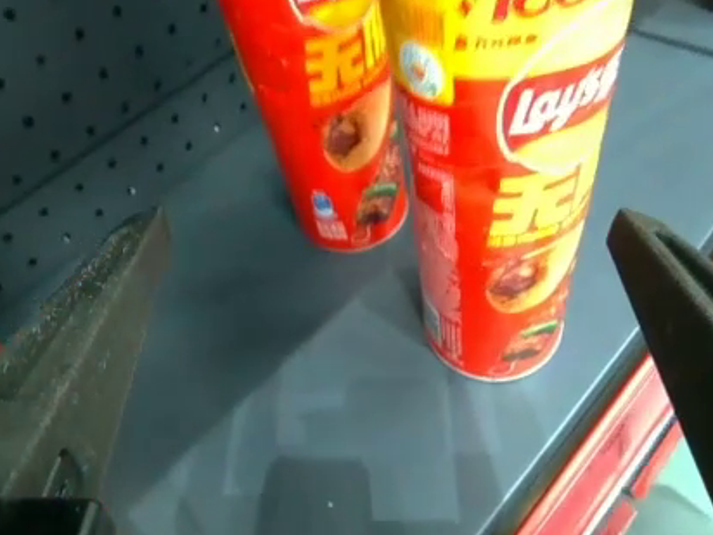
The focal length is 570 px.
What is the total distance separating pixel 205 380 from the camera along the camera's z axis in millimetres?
290

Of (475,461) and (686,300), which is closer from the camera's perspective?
(686,300)

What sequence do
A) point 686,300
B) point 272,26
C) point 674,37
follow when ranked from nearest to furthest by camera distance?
point 686,300 → point 272,26 → point 674,37

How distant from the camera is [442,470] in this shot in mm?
249

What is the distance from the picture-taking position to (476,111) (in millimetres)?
142

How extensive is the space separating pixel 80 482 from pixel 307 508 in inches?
7.11

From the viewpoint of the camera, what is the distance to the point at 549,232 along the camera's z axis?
182mm

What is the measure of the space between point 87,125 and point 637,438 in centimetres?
33.6

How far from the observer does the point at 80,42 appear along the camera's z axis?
0.969 ft

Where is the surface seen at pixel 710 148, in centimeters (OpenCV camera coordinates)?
(21.3, -7.2, 33.9)

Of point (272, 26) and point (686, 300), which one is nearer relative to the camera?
point (686, 300)

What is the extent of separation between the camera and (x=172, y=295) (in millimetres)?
327

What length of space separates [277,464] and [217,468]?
0.03 meters

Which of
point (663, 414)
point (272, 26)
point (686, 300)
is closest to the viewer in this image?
point (686, 300)

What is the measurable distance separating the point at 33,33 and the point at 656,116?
1.204 ft

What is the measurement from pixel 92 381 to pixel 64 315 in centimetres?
1.3

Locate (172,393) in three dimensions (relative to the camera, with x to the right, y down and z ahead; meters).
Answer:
(-0.094, 0.065, 0.287)

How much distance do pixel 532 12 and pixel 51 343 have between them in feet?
0.37

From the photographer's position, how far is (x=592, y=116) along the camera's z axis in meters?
0.15

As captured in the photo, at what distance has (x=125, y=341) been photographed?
0.10 meters

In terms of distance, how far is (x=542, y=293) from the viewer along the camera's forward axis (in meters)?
0.21

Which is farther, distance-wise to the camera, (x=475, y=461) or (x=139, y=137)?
(x=139, y=137)

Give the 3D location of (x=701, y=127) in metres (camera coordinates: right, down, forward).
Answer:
(0.215, -0.087, 0.351)
